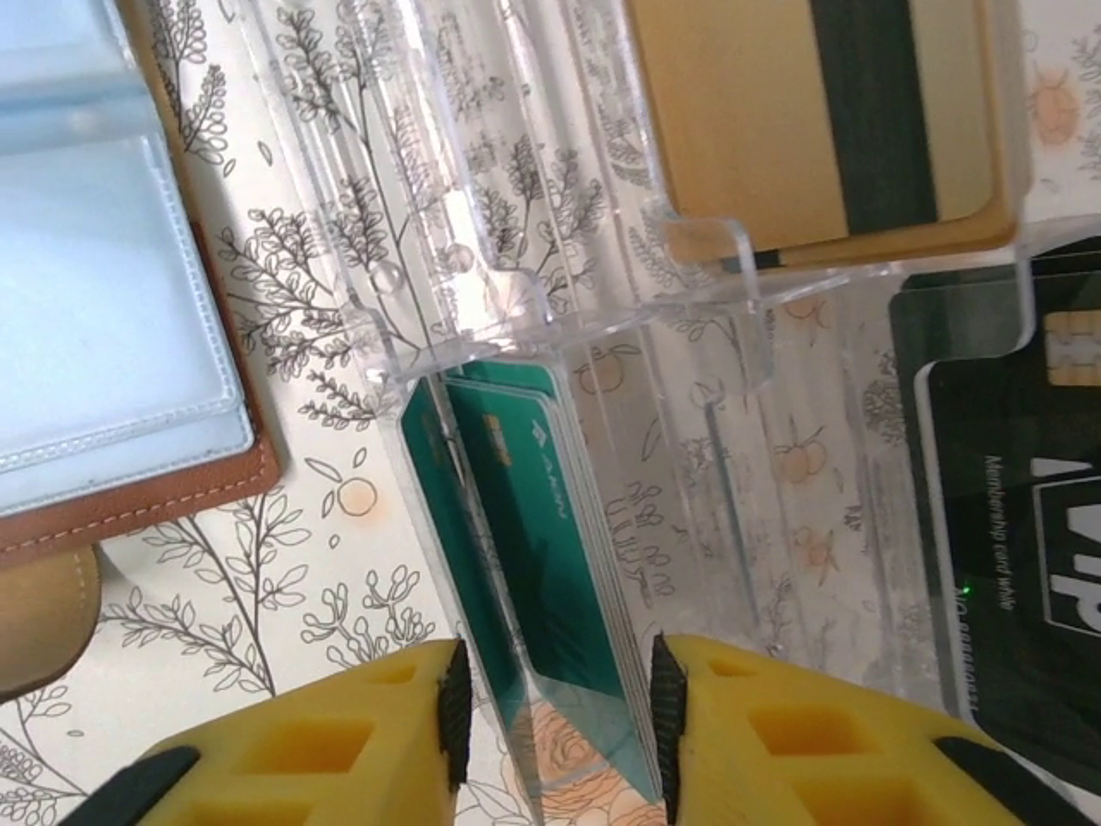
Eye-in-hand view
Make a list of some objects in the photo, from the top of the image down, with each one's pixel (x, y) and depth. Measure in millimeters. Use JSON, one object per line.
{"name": "clear plastic card holder", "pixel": [348, 83], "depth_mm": 143}
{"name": "clear plastic card holder", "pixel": [589, 119], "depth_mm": 161}
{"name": "clear plastic card holder", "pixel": [479, 291], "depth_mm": 159}
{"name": "green bank card", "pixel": [503, 374], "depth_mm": 124}
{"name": "clear plastic card holder", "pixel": [785, 427], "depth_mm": 191}
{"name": "green bank card", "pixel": [510, 436], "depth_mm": 127}
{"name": "brown leather wallet", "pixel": [86, 520], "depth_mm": 135}
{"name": "tan leather case", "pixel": [49, 603], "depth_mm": 136}

